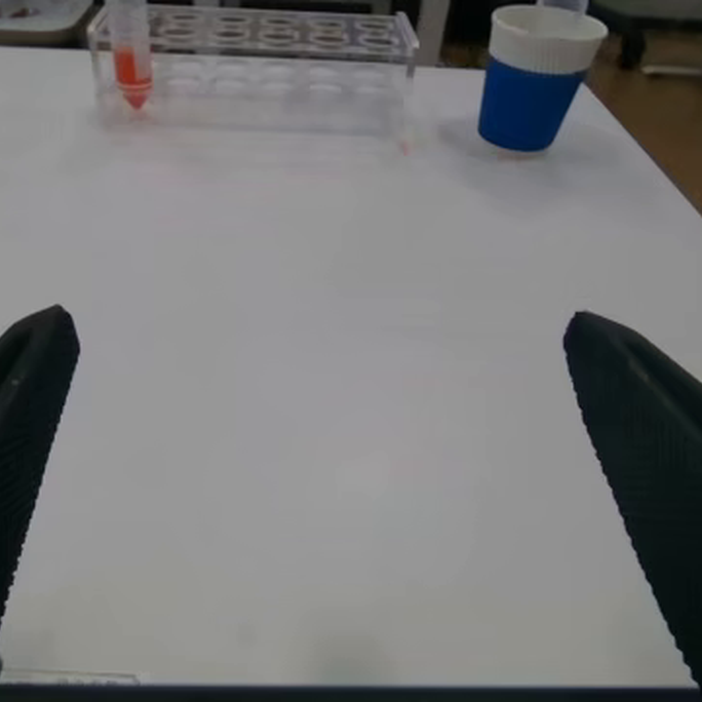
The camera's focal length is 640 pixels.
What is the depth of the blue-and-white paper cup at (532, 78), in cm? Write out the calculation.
Actual size ~ 6.4 cm
Endpoints: (487, 73), (578, 84)
Apparent size = sqrt((578 - 487)**2 + (84 - 73)**2) = 92 px
Depth = focal length * actual size / apparent size = 640 * 6.4 / 92 = 44.5 cm
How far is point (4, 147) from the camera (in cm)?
47.6
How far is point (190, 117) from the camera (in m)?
0.513
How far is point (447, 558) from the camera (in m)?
0.248
